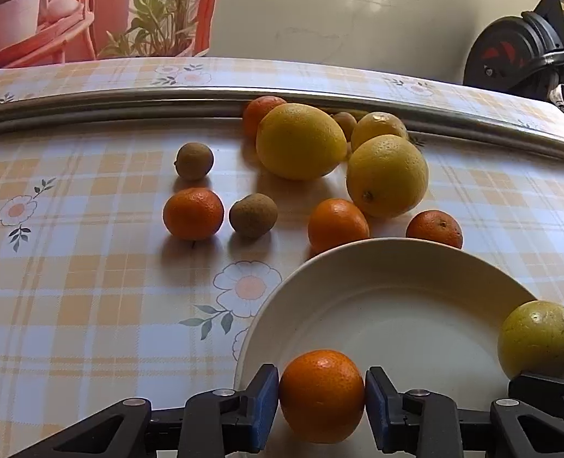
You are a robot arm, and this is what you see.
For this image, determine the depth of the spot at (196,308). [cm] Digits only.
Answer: 21.1
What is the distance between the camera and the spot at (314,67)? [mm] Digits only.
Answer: 468
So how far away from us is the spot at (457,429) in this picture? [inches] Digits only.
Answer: 2.9
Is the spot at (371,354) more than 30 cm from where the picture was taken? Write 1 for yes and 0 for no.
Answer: 0
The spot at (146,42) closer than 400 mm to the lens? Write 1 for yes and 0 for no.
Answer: 0
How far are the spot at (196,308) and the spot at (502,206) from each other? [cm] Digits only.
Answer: 26.7
